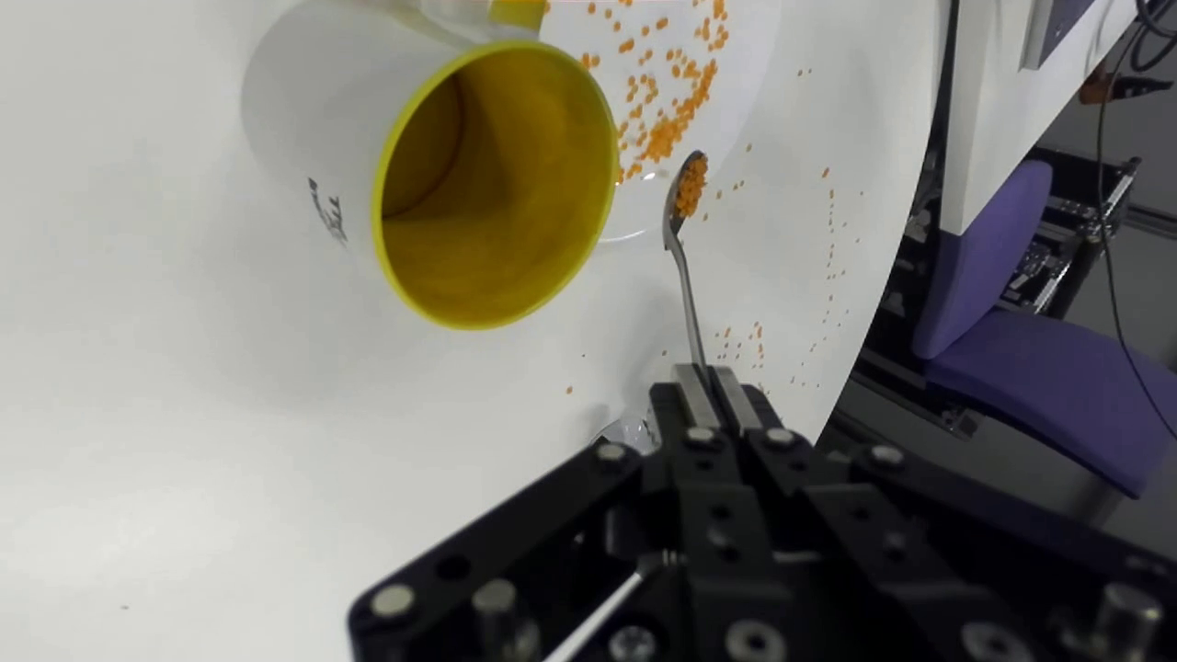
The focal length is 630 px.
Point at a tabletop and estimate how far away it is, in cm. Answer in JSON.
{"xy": [183, 387], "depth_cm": 23.6}
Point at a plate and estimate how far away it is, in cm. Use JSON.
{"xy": [747, 73], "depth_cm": 35.1}
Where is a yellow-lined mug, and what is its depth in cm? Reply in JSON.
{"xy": [441, 175], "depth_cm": 25.1}
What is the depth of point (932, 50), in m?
0.516
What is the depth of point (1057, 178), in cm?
192.8
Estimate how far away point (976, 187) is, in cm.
66.4
